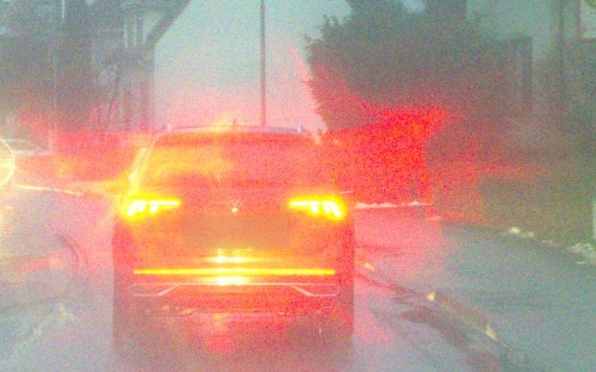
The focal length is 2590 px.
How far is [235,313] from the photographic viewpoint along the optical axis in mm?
18362

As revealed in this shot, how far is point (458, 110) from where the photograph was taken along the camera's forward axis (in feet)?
172

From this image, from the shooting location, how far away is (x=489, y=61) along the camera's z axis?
5268 cm

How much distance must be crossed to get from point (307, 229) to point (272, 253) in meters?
0.31

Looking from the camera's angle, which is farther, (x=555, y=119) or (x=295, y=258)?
(x=555, y=119)

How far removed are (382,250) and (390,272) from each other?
19cm

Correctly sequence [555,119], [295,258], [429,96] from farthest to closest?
[555,119]
[429,96]
[295,258]

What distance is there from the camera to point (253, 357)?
60.3 feet

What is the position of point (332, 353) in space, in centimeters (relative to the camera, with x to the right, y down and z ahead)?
(24, 118, 1836)

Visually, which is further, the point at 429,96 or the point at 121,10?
the point at 429,96

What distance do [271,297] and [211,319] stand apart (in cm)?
46

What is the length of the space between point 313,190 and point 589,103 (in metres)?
37.4

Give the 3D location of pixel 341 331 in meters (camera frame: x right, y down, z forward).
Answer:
(0.31, 1.03, 18.45)

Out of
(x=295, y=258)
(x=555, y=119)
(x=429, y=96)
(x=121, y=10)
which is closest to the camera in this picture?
(x=295, y=258)

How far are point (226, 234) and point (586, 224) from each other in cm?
1479

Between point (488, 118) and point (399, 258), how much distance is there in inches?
1353

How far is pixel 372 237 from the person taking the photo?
18406 millimetres

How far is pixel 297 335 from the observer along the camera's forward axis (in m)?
18.4

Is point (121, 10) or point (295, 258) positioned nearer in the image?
point (295, 258)

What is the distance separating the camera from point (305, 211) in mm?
18420

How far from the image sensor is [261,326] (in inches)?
723

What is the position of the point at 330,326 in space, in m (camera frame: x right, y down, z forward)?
(0.23, 0.99, 18.41)

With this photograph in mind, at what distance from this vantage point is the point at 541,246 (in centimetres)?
3483
